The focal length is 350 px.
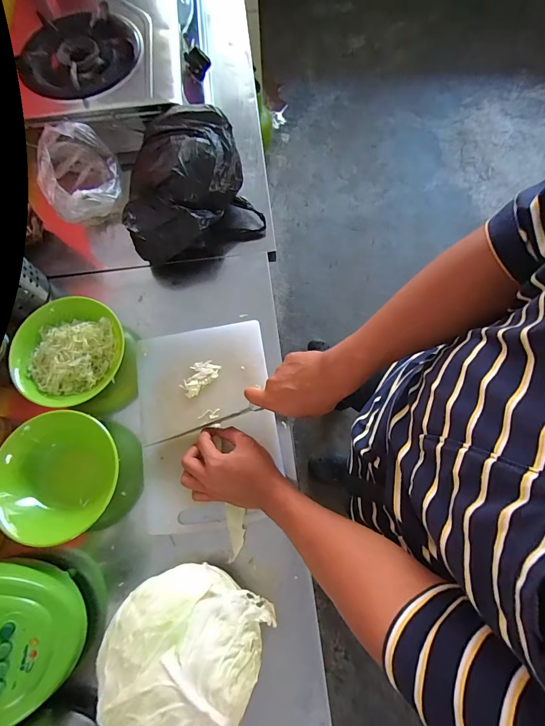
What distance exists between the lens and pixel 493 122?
164.4 cm

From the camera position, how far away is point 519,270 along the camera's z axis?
32.2 cm

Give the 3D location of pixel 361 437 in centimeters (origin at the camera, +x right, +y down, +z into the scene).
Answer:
(12.8, 10.8, 50.5)

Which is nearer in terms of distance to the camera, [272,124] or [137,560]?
[137,560]

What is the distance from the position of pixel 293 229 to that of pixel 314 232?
91 millimetres

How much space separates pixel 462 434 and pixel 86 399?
1.656 feet

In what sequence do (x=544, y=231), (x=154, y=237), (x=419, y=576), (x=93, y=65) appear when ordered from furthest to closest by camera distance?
(x=93, y=65) → (x=154, y=237) → (x=419, y=576) → (x=544, y=231)

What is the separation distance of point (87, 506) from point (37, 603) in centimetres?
11.8

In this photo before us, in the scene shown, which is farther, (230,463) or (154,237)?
(154,237)

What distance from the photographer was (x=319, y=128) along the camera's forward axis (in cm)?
166.6

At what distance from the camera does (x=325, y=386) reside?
0.414m

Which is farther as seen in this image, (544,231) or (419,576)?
(419,576)

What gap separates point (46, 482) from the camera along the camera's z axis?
0.527 m

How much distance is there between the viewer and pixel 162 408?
543 millimetres

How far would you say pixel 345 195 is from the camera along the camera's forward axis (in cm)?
154.6

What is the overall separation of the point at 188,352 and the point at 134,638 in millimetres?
371

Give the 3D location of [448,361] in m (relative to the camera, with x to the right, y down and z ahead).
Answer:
(0.168, -0.002, 0.336)

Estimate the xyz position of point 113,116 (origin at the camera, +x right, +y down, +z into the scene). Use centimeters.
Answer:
(-27.8, -43.3, 61.5)

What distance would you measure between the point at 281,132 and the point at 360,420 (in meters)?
1.621

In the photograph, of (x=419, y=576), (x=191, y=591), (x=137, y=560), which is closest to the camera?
(x=419, y=576)

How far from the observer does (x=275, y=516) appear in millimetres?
446

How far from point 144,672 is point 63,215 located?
2.122 feet

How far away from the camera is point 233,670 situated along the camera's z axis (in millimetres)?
371
